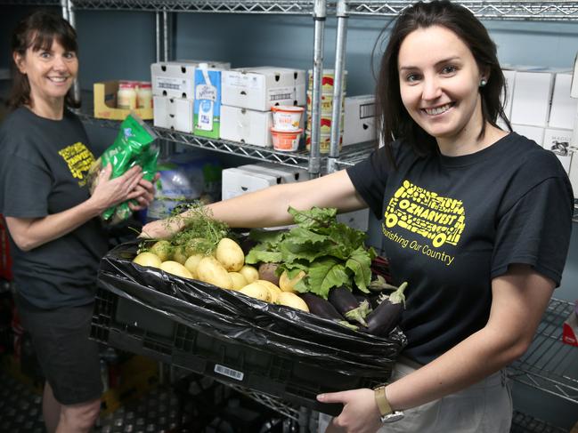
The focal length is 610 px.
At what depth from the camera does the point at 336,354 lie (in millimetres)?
1227

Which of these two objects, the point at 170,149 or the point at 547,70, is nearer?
the point at 547,70

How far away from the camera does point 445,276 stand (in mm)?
1219

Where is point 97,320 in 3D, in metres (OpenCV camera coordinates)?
(-0.45, 0.24, 1.44)

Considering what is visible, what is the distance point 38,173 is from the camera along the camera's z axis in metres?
1.87

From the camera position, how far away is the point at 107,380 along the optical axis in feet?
8.91

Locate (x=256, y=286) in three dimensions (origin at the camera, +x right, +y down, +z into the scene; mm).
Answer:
(-70, 153, 1334)

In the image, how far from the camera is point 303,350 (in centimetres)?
124

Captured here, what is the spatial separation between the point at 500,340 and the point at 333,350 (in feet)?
1.05

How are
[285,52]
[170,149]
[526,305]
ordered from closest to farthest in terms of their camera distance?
[526,305] → [285,52] → [170,149]

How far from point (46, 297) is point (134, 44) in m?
1.66

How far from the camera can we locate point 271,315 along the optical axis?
1245 mm

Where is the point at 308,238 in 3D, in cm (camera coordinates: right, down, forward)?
(4, 5, 136)

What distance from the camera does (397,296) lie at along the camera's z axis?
1271mm

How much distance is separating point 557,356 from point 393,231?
3.53 ft

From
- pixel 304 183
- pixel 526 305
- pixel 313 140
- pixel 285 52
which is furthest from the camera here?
pixel 285 52

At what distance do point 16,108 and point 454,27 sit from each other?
147cm

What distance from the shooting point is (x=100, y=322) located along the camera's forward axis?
1.44 meters

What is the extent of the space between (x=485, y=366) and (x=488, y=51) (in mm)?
613

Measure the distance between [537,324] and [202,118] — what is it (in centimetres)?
146

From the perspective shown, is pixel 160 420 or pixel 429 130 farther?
pixel 160 420

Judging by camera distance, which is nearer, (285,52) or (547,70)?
(547,70)

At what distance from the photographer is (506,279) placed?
1106mm
